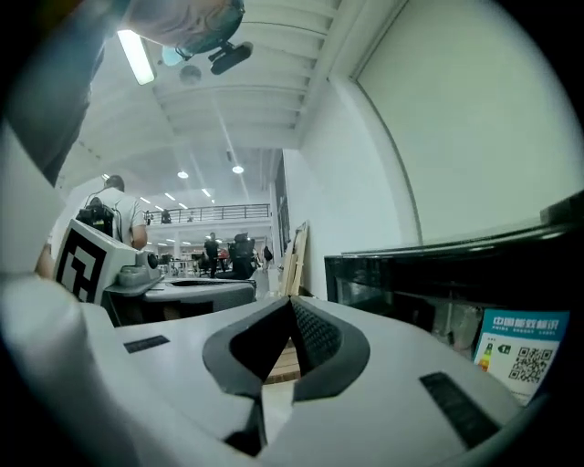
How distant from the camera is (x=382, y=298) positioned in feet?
0.581

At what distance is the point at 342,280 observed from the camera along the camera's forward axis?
0.880 ft

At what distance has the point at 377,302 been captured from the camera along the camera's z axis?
0.610ft

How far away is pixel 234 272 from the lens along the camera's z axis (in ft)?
7.014
